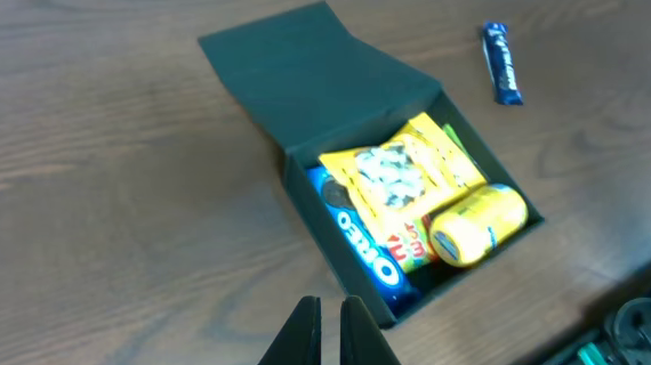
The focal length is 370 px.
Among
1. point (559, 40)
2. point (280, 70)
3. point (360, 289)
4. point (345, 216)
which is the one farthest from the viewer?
point (559, 40)

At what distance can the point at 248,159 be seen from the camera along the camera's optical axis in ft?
1.412

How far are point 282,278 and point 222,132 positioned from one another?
18.5 cm

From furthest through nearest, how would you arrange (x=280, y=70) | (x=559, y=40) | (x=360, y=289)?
(x=559, y=40)
(x=280, y=70)
(x=360, y=289)

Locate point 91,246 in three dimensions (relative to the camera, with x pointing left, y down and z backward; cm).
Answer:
(23.2, 6.4, -36.6)

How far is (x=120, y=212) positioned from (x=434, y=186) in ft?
1.090

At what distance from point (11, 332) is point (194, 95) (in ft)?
0.971

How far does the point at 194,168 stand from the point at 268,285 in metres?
0.155

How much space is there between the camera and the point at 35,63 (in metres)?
0.439

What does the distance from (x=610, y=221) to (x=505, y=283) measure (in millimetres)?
187

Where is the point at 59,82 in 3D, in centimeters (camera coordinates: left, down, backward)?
(31.2, -11.7, -43.3)

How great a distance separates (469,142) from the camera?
41.3cm

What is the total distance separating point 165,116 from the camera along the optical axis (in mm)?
437

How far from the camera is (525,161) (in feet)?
1.616

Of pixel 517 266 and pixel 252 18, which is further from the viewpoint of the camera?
pixel 252 18

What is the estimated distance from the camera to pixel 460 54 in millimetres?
554

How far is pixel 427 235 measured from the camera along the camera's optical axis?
0.398 metres

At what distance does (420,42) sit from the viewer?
0.551 meters

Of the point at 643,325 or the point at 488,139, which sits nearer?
the point at 643,325

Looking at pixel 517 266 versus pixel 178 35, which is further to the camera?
pixel 178 35

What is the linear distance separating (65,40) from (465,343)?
1.924 ft

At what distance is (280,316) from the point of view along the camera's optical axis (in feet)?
1.205

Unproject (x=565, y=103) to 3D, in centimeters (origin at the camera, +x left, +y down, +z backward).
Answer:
(-35.9, -11.9, -54.7)
